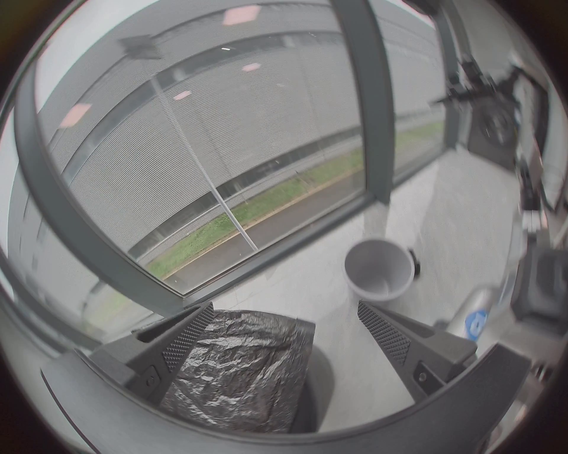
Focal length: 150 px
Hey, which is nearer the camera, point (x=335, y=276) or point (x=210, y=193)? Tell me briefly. Point (x=210, y=193), I think.
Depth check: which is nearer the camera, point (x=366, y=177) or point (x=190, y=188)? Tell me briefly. Point (x=190, y=188) is closer.
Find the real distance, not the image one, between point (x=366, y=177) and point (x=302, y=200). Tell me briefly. Around 47.5 cm, point to point.
